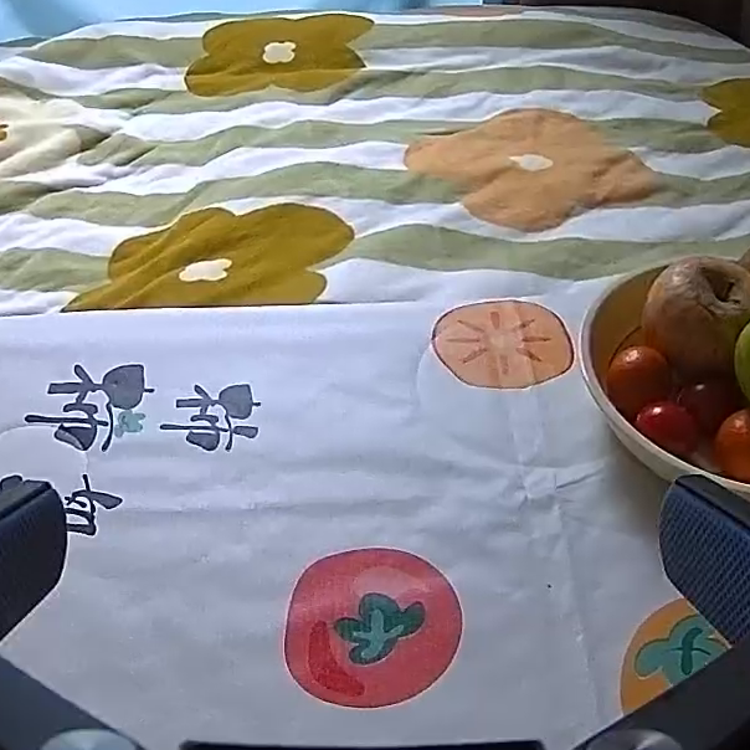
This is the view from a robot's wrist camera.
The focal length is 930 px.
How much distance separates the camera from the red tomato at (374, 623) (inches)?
approximately 14.9 inches

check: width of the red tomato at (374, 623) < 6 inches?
yes

